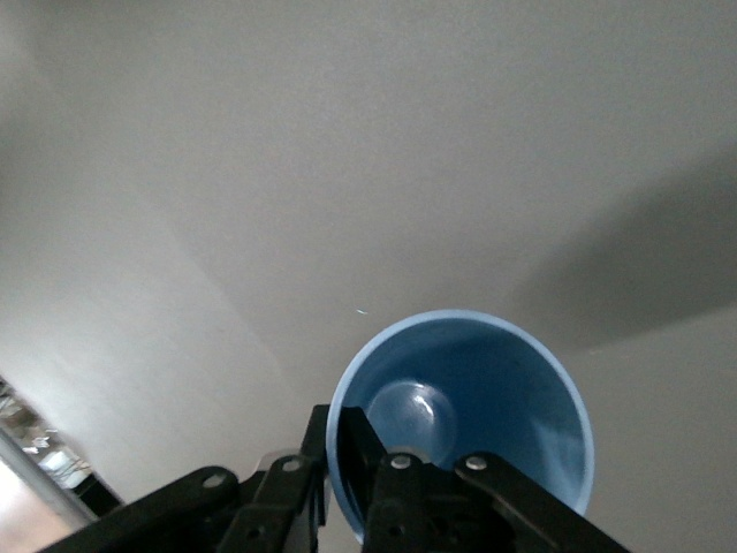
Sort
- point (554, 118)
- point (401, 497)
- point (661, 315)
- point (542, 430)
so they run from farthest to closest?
point (661, 315)
point (554, 118)
point (542, 430)
point (401, 497)

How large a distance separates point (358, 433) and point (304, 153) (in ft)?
0.77

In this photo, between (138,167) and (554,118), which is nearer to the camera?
(554,118)

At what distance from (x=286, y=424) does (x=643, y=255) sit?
404mm

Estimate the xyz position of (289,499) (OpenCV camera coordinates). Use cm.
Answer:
(-1.9, 5.1, 10.3)

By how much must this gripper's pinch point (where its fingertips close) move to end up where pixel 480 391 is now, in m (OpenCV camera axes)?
(0.058, -0.014, 0.031)

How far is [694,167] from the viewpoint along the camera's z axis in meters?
0.22

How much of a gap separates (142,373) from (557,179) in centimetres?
59.4

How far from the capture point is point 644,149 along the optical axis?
0.23 metres

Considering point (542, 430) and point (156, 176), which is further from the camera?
point (156, 176)

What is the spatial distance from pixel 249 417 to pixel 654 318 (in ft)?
1.46

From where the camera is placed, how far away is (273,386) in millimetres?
484

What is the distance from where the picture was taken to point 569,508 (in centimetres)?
9.8

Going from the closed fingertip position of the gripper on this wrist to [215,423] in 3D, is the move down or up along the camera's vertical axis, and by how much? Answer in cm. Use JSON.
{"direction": "down", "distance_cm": 12.6}

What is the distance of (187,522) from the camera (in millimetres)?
99

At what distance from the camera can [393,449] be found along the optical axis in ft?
0.67

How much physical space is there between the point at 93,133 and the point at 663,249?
47.4 cm

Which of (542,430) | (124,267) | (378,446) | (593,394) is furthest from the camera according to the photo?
(124,267)

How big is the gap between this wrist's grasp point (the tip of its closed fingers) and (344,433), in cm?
2.5

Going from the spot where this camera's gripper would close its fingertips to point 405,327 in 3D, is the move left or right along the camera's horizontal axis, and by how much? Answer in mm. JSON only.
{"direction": "right", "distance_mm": 22}

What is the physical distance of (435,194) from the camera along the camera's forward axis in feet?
0.95

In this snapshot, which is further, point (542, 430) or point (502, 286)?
point (502, 286)

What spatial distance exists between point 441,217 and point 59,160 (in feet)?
1.38

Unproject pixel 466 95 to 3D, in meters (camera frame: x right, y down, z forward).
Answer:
(0.054, -0.106, 0.252)

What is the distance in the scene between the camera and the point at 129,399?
68.6 cm

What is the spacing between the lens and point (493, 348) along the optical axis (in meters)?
0.17

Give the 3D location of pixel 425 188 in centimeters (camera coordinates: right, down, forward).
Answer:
(3.5, -6.1, 29.1)
